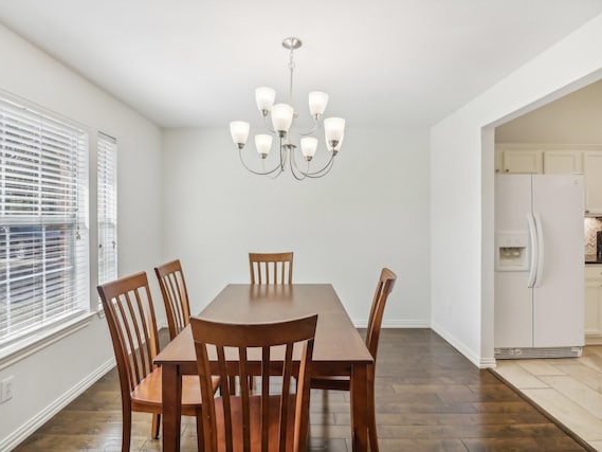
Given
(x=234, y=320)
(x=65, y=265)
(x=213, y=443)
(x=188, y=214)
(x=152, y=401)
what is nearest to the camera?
(x=213, y=443)

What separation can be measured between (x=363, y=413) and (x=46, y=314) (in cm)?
220

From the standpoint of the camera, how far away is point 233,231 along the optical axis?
4.48 meters

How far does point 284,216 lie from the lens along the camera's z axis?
176 inches

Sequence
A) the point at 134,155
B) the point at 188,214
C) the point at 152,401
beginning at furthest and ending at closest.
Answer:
the point at 188,214 > the point at 134,155 > the point at 152,401

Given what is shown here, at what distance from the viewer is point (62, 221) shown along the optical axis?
2639mm

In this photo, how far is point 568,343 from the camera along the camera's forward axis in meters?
3.39

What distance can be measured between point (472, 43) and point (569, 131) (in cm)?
250

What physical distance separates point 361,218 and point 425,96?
1.62 meters

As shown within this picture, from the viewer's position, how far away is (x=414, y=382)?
296 cm

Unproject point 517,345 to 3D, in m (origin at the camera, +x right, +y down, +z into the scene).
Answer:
(2.00, 1.11, 3.39)

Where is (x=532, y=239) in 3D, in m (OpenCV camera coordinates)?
(2.08, 0.12, 3.30)

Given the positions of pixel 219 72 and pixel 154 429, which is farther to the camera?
pixel 219 72

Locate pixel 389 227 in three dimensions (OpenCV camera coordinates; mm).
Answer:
(1086, 13, 4482)

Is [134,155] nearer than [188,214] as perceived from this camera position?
Yes

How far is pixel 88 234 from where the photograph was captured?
9.57 feet

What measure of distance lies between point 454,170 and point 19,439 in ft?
13.4

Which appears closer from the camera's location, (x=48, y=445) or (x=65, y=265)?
(x=48, y=445)

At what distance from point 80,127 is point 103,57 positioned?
0.59m

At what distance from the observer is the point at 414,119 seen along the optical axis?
4.08 m

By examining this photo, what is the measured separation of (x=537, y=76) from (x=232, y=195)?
10.6ft

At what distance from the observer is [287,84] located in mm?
2984

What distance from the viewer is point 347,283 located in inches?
176
